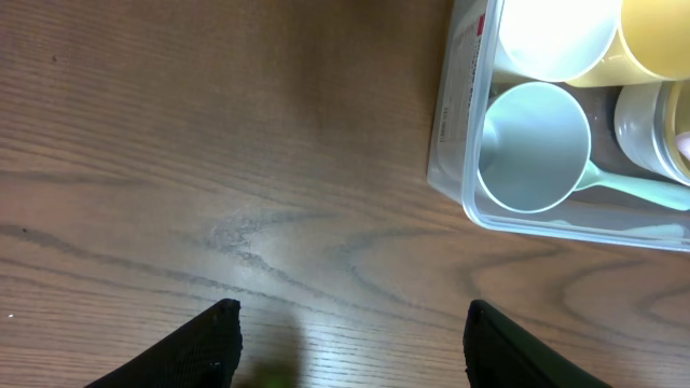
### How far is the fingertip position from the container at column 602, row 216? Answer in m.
About 0.316 m.

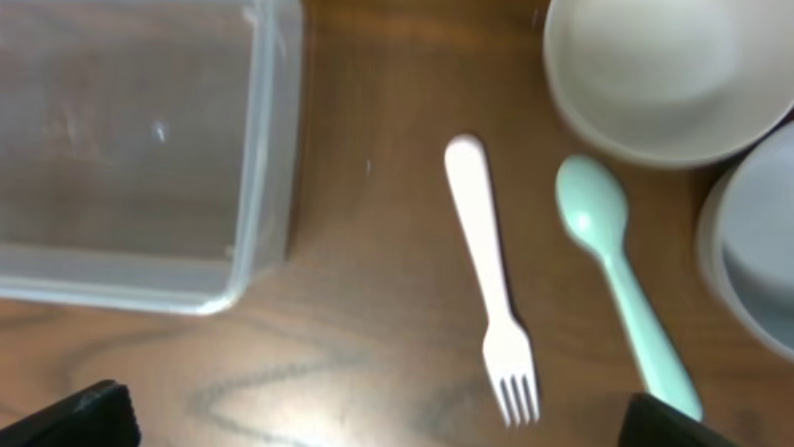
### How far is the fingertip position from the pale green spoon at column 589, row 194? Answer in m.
About 0.228 m.

